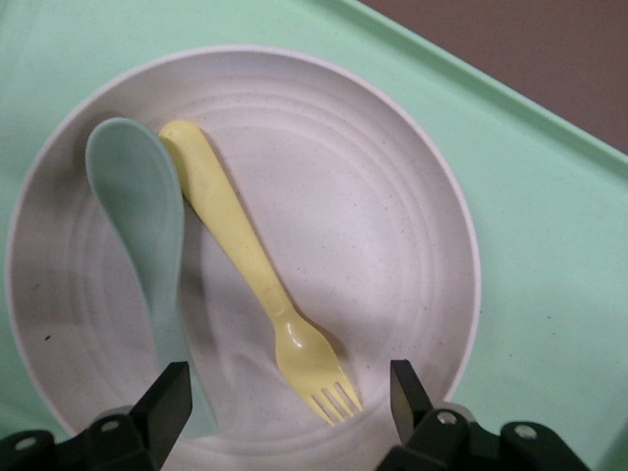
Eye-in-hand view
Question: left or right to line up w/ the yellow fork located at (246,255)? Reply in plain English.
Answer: My answer: left.

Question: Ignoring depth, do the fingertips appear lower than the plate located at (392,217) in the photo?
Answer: Yes.

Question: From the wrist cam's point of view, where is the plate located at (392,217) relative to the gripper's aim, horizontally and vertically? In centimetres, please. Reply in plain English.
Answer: The offset is 4.7 centimeters to the right and 6.7 centimeters up.

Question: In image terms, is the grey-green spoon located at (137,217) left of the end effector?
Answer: Yes.

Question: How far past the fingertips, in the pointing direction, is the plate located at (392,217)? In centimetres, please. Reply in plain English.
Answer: About 2.2 centimeters along the axis.

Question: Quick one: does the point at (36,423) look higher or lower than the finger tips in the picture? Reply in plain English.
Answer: In the picture, the point at (36,423) appears lower than the finger tips.

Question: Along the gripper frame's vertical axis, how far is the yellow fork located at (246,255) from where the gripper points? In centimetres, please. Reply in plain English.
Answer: The TCP, moving up or down in the tool frame to center on the yellow fork located at (246,255), needs to go 5.0 centimeters up.

